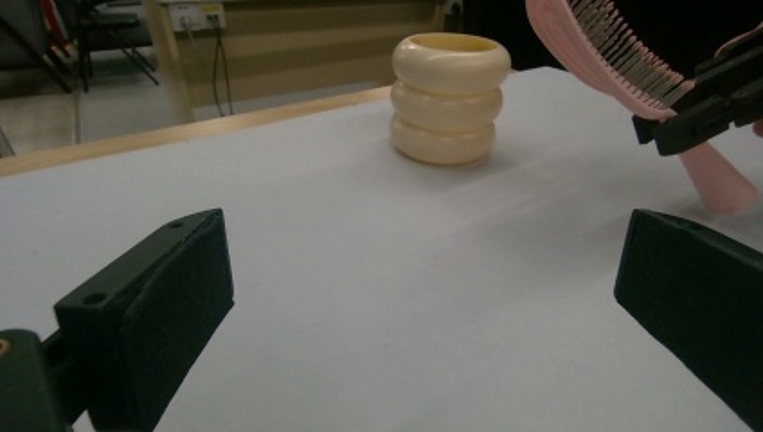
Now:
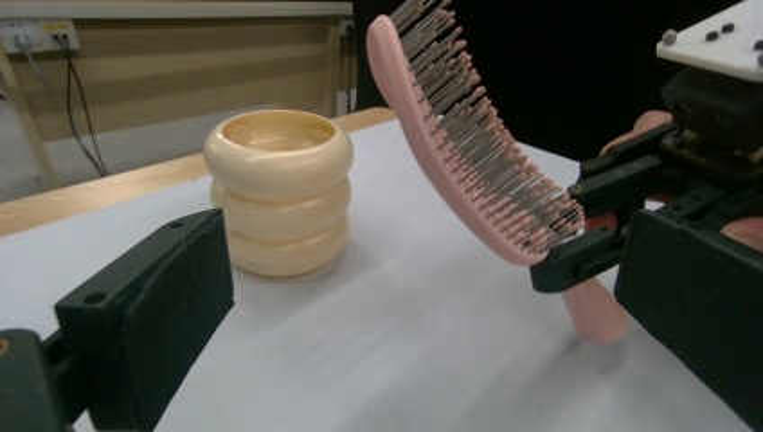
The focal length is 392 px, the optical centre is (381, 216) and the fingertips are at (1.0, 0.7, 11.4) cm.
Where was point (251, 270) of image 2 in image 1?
[416, 158]
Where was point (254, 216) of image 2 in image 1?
[426, 108]
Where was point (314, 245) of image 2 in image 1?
[467, 140]
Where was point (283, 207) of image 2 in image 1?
[450, 102]
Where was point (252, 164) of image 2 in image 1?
[432, 62]
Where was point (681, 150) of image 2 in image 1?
out of view
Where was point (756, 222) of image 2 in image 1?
out of view
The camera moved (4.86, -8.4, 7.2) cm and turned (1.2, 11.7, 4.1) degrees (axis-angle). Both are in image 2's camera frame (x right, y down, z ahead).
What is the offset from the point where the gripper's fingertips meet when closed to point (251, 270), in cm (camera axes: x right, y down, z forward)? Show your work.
Same point in image 1: (416, 158)
Lens distortion: small
Corrected for the turn = (416, 158) rotated by (-1.2, -11.7, -4.1) degrees = (332, 167)
Disparity in y = 167 - 270 = -103 px
Pixels from centre = 167 - 216 = -49 px
Depth = (focal length × move down - pixels from centre × move ahead) / disparity = (392 × (-8.4) - (-49) × 7.2) / (-103) = (-3292.8 - (-352.8)) / (-103) = -2940 / (-103) = 28.5 cm
Right of the camera = (x - centre x) × depth / focal length = (251 - 381) × 28.5 / 392 = -9.5 cm
Down from the camera = (y - centre y) × depth / focal length = (270 - 216) × 28.5 / 392 = 3.9 cm
From the fingertips = (right, down, depth) - fingertips = (-9.5, 3.9, 28.5) - (1.0, 0.7, 11.4) = (-10.5, 3.2, 17.1) cm
Would closing now pinch that exact spot? no
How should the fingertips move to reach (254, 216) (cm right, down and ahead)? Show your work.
Same point in image 1: (426, 108)
Lens distortion: small
Corrected for the turn = (426, 108) rotated by (-1.2, -11.7, -4.1) degrees = (338, 117)
Disparity in y = 117 - 216 = -99 px
Pixels from centre = 117 - 216 = -99 px
Depth = (focal length × move down - pixels from centre × move ahead) / disparity = (392 × (-8.4) - (-99) × 7.2) / (-99) = (-3292.8 - (-712.8)) / (-99) = -2580 / (-99) = 26.1 cm
Right of the camera = (x - centre x) × depth / focal length = (254 - 381) × 26.1 / 392 = -8.5 cm
Down from the camera = (y - centre y) × depth / focal length = (216 - 216) × 26.1 / 392 = 0.0 cm
From the fingertips = (right, down, depth) - fingertips = (-8.5, 0.0, 26.1) - (1.0, 0.7, 11.4) = (-9.5, -0.7, 14.7) cm
Would closing now pinch that exact spot? no
